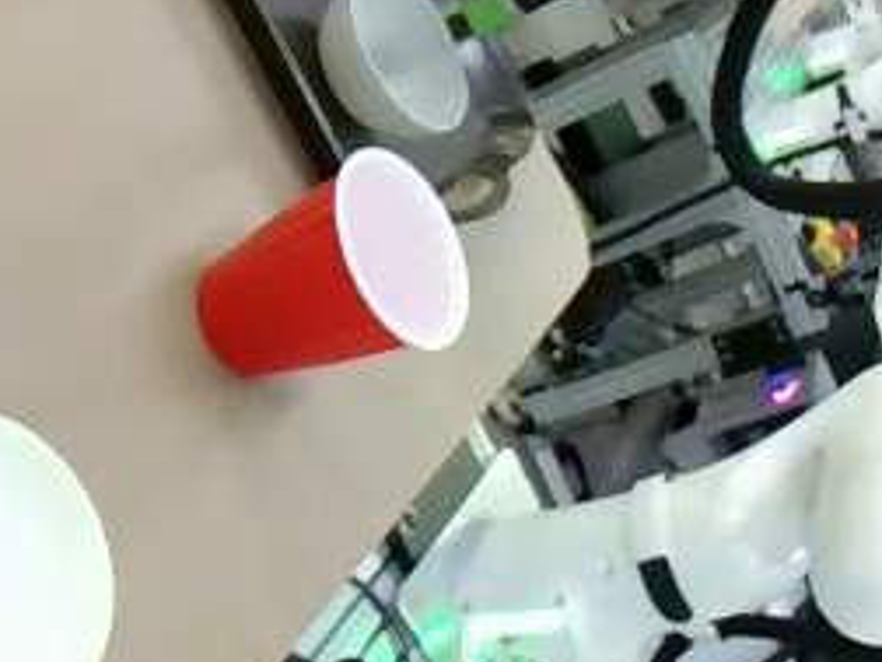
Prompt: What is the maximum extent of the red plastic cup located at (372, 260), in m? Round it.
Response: 0.13 m or so.

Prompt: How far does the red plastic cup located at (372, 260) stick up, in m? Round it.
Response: I'd say 0.11 m.

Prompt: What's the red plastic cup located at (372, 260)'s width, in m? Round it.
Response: roughly 0.08 m

